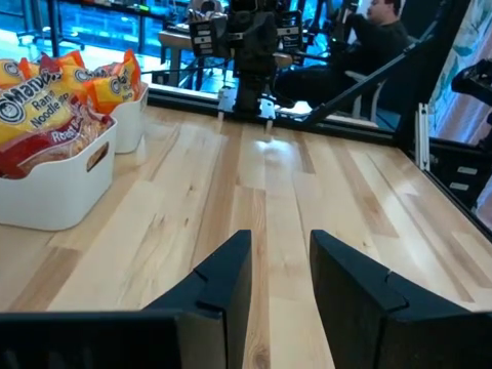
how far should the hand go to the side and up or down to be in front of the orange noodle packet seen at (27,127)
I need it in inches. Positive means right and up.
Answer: [-8.0, 0.3]
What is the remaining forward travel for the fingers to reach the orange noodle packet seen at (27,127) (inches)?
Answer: 7.3
